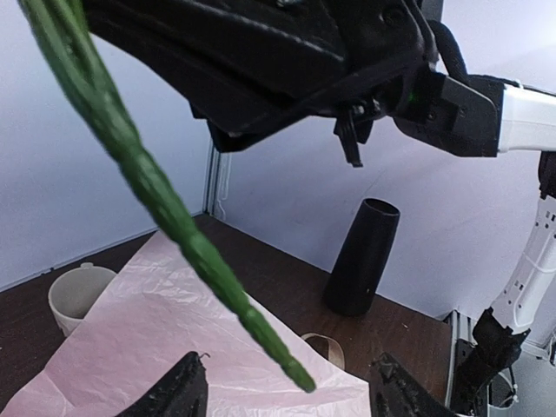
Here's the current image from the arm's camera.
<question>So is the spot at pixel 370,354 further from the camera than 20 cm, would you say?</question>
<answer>Yes</answer>
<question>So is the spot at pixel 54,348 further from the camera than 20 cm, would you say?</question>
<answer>Yes</answer>
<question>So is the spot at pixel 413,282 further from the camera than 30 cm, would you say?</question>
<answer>Yes</answer>
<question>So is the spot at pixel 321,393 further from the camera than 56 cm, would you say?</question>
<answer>No</answer>
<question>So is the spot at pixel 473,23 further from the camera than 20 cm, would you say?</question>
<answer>Yes</answer>
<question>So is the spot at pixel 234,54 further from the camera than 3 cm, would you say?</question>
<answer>Yes</answer>
